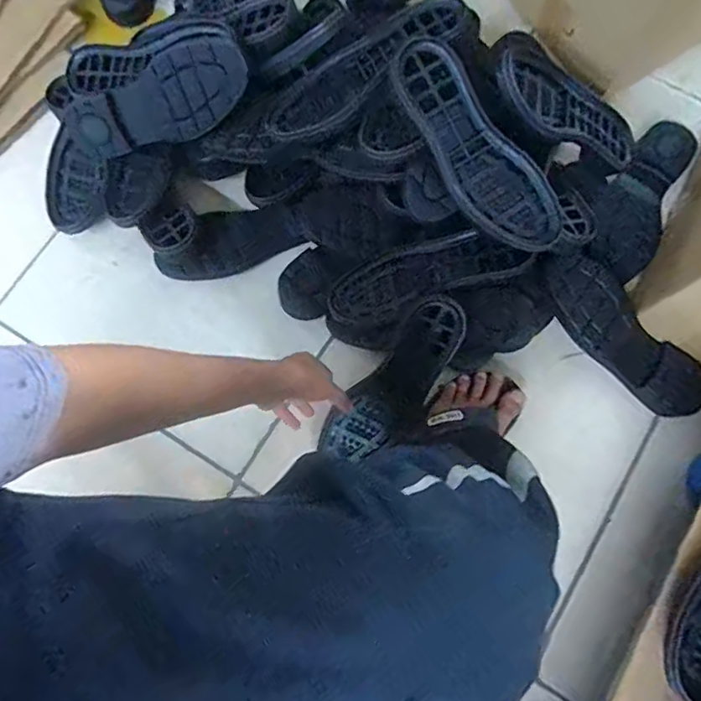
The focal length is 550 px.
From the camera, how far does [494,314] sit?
2.161 feet

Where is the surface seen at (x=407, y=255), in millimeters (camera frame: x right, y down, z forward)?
(71, -118, 680)

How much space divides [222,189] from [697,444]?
69.3cm

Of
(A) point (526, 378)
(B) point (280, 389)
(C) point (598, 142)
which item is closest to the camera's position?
(B) point (280, 389)

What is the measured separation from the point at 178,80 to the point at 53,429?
1.540 feet

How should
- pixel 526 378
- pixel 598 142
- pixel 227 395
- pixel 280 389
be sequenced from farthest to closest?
1. pixel 526 378
2. pixel 598 142
3. pixel 280 389
4. pixel 227 395

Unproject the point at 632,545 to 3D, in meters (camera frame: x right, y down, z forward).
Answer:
(0.336, 0.232, 0.652)

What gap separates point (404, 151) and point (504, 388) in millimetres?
306

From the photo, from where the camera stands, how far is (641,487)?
2.207ft

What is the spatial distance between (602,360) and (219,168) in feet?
1.85

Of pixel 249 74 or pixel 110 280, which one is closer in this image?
pixel 249 74

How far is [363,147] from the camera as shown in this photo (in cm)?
62.2

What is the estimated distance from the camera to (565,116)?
641mm

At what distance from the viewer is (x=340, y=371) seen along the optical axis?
67.4 centimetres

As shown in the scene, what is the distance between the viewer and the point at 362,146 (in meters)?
0.62

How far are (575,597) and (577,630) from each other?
36 mm

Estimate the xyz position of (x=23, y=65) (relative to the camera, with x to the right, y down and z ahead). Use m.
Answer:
(-0.469, -0.408, 0.785)

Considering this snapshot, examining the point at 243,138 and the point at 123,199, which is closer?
the point at 243,138

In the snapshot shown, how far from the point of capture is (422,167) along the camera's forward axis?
2.008ft

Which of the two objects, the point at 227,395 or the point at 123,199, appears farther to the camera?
the point at 123,199

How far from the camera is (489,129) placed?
0.58 m

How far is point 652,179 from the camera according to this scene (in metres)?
0.75

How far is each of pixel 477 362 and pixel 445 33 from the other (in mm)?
368
